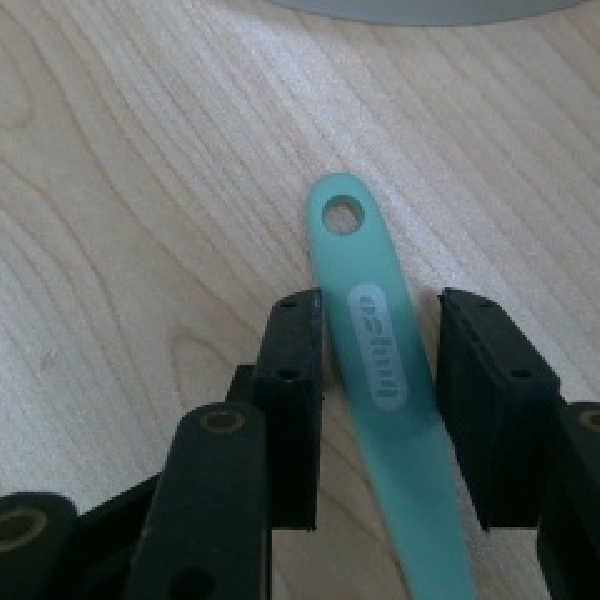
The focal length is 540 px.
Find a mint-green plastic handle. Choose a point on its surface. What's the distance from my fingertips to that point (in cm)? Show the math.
Where the fingertips would meet: at (379, 341), depth ≈ 11.2 cm
Mint-green plastic handle: at (386, 381), depth ≈ 9.2 cm
Forward = object depth − fingertip depth = 9.2 − 11.2 = -2.0 cm
Right of the fingertips ≈ 0.0 cm
Down from the fingertips ≈ 0.5 cm
Total distance = √(forward² + right² + down²) = √((-2.0)² + 0.0² + 0.5²) = 2.1 cm
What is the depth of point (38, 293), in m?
0.110
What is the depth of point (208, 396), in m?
0.111
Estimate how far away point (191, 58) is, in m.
0.110
